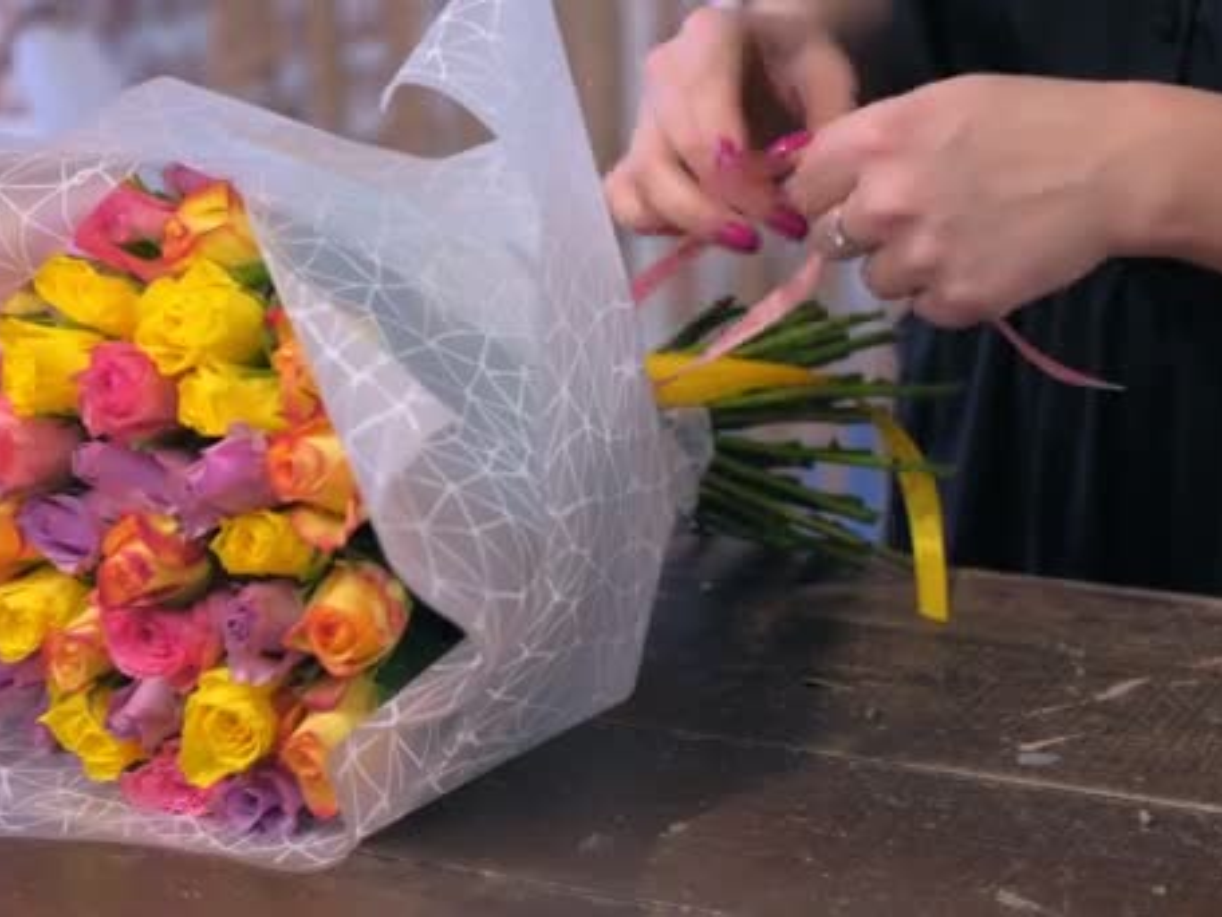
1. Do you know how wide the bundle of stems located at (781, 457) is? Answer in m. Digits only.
0.108
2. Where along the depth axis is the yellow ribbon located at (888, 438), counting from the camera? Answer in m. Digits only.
1.268
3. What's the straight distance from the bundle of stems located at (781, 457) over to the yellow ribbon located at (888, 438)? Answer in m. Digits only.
0.050
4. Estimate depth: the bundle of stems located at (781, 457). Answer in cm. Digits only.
128.4
